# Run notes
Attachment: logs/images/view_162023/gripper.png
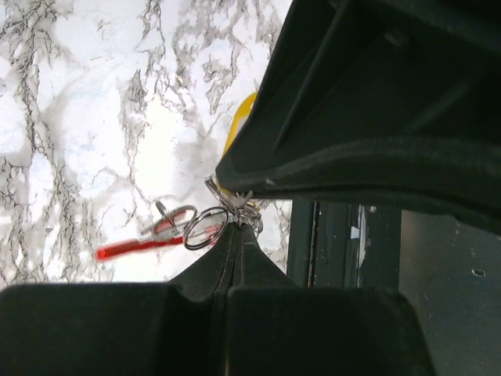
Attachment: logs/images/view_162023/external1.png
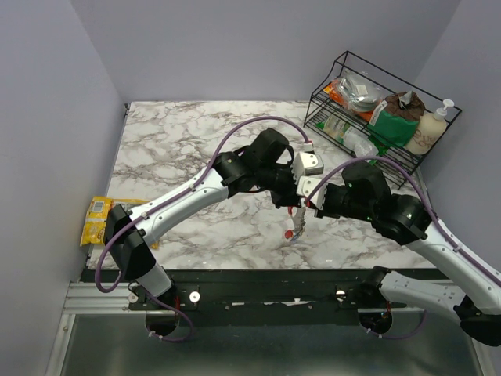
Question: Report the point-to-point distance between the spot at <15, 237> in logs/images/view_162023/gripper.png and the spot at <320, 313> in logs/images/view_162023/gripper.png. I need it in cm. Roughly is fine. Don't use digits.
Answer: thirty-nine centimetres

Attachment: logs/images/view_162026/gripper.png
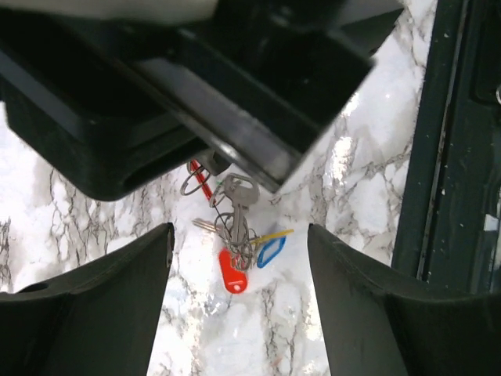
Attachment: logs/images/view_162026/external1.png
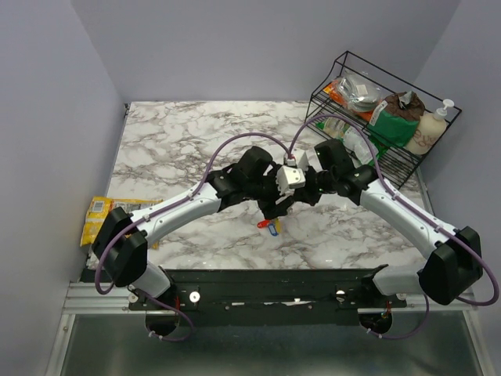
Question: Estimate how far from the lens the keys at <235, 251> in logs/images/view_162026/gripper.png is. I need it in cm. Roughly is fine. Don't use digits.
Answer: thirty centimetres

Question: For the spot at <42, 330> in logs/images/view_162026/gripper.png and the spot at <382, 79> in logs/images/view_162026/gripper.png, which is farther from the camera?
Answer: the spot at <382, 79> in logs/images/view_162026/gripper.png

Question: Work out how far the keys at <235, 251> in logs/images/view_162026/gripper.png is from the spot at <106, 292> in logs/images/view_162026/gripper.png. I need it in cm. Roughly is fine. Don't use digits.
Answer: twenty-two centimetres

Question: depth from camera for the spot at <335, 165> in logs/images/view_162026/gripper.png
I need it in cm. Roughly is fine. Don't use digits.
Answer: thirty centimetres

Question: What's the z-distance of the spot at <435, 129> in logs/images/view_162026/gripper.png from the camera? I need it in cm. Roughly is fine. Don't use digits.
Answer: thirty-one centimetres

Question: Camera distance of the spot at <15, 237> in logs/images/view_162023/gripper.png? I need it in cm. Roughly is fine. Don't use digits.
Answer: thirty-two centimetres

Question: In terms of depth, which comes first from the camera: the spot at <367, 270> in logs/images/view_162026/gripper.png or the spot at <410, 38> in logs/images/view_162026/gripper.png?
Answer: the spot at <367, 270> in logs/images/view_162026/gripper.png

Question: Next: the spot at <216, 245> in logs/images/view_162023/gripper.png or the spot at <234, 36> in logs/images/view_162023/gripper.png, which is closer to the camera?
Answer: the spot at <216, 245> in logs/images/view_162023/gripper.png

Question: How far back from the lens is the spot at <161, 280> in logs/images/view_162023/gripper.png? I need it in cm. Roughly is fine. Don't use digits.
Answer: thirty-five centimetres

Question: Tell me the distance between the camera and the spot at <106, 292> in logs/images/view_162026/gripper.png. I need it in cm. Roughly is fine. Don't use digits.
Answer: eight centimetres

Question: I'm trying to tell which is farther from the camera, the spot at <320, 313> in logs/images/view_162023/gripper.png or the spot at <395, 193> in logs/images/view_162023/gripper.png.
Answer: the spot at <395, 193> in logs/images/view_162023/gripper.png

